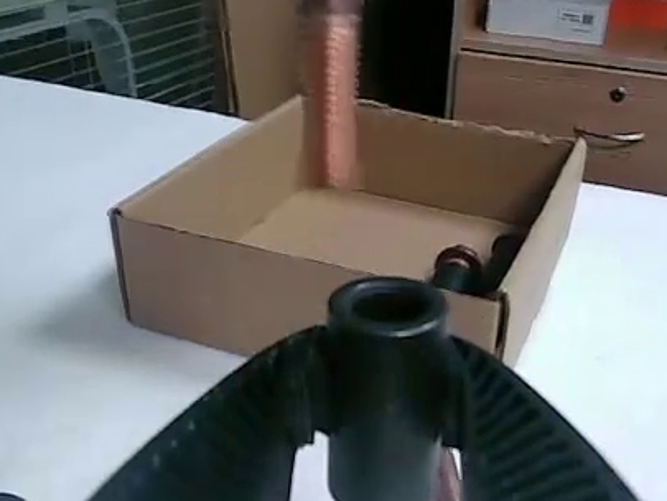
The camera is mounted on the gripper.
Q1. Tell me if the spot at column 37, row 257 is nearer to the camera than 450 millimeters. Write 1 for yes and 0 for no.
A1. 1

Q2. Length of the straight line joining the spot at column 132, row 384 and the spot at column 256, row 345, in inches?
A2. 1.8

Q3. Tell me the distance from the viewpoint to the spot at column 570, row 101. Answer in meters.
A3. 1.099

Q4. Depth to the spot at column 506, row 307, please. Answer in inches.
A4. 9.1

